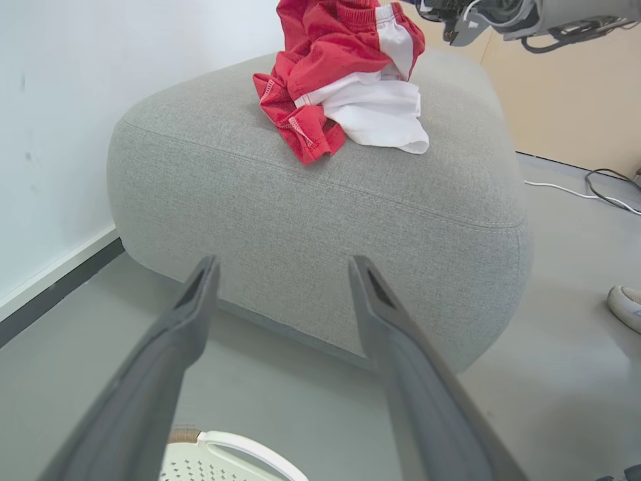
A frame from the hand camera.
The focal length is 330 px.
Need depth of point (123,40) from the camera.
19.9 inches.

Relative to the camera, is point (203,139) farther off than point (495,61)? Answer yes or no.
No.

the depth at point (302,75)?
14.1 inches.

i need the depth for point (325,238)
14.3 inches.

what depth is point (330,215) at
14.1 inches.

